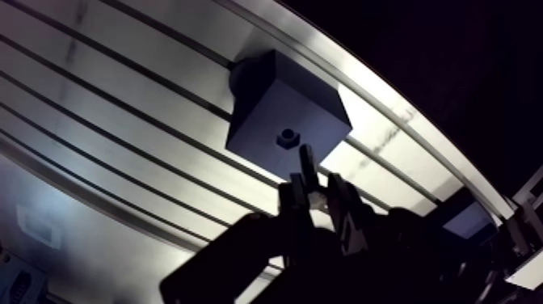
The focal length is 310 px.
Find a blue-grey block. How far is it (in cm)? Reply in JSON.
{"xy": [287, 101], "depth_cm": 22.5}
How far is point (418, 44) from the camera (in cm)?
113.3
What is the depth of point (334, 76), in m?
0.290
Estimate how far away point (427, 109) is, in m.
1.324
